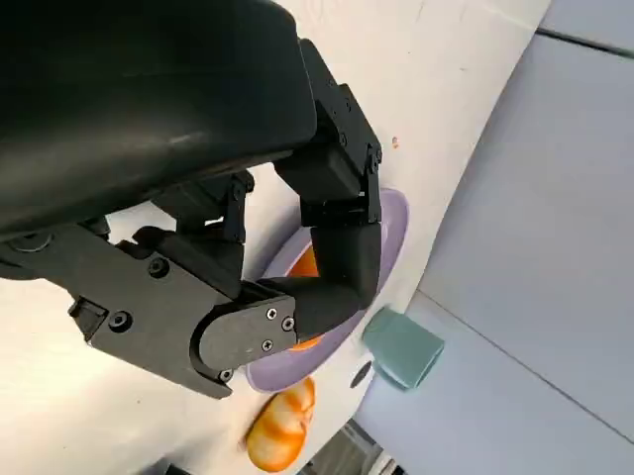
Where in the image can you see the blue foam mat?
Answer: I can't find the blue foam mat in this picture.
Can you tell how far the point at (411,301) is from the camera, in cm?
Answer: 61.8 centimetres
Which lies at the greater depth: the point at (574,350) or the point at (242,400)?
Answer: the point at (574,350)
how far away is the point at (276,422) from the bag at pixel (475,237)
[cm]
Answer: I don't see the bag anywhere in the frame.
